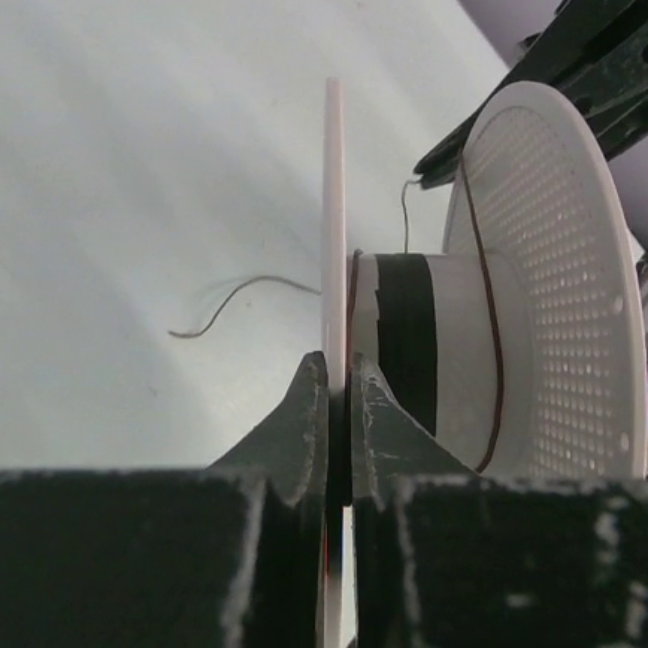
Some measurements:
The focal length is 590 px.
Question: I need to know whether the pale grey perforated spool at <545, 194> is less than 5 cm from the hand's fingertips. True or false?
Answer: false

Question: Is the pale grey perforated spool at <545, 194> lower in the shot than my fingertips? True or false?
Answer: false

